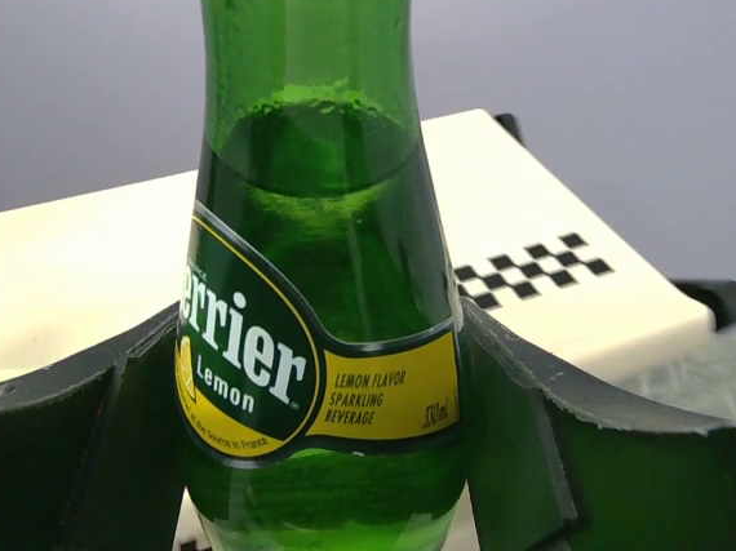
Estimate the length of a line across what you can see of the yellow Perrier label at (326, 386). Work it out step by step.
True size ≈ 4.8 cm
Opposite edges: (180, 317), (439, 439)
Apparent size = √((439 − 180)² + (439 − 317)²) = 286 px
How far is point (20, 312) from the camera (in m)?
0.291
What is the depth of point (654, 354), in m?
0.258
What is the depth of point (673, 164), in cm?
58.4
